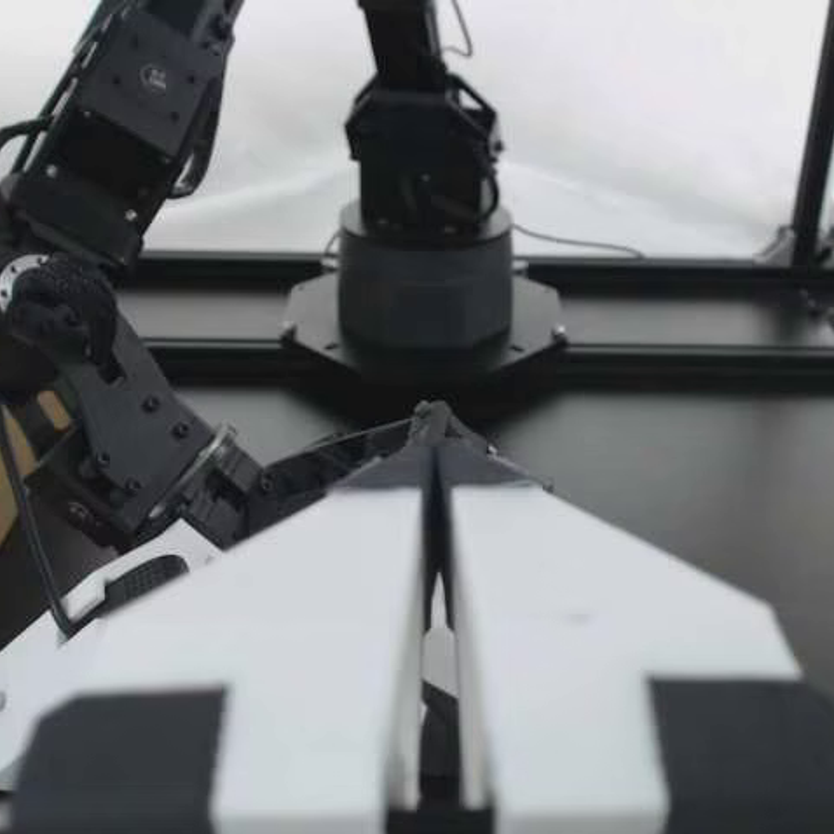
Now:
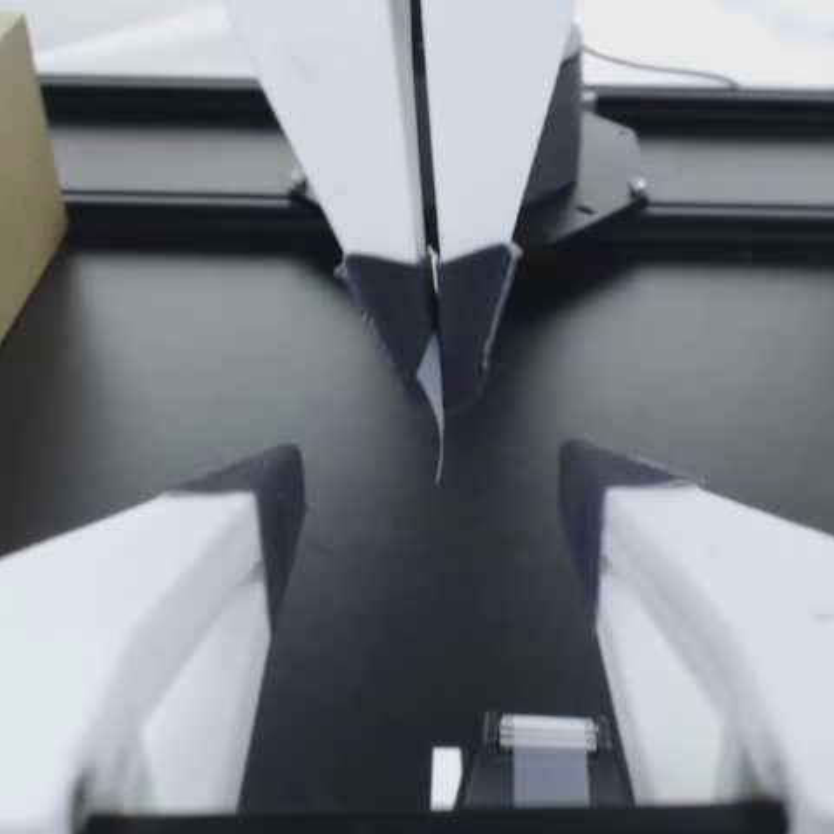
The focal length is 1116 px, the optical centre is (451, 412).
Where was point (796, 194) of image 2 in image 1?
[686, 337]
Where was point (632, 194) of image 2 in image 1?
[554, 337]
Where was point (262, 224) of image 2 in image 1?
[259, 361]
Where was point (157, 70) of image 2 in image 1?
[167, 244]
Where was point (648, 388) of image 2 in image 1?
[565, 478]
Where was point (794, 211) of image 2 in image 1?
[682, 349]
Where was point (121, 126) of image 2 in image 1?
[139, 288]
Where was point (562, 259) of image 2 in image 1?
[499, 386]
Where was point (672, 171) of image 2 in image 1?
[588, 321]
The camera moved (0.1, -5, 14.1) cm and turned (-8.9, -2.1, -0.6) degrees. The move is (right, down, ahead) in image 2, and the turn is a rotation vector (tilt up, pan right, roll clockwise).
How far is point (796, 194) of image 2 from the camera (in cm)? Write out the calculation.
Same point in image 1: (686, 337)
Lens distortion: small
Corrected for the turn = (686, 337) rotated by (8.9, 2.1, 0.6) degrees = (737, 161)
Shift in x = 737 - 796 = -59 px
Pixels from centre = 737 - 451 = 286 px
Depth = (focal length * move right - pixels from centre * move ahead) / shift = (1116 * 0.1 - 286 * 14.1) / (-59) = (111.6 - 4032.6) / (-59) = -3921 / (-59) = 66.5 cm
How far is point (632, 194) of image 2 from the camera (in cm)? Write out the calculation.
Same point in image 1: (554, 337)
Lens distortion: small
Corrected for the turn = (554, 337) rotated by (8.9, 2.1, 0.6) degrees = (600, 160)
Shift in y = 160 - 194 = -34 px
Pixels from centre = 160 - 412 = -252 px
Depth = (focal length * move down - pixels from centre * move ahead) / shift = (1116 * (-5) - (-252) * 14.1) / (-34) = (-5580 - (-3553.2)) / (-34) = -2026.8 / (-34) = 59.6 cm
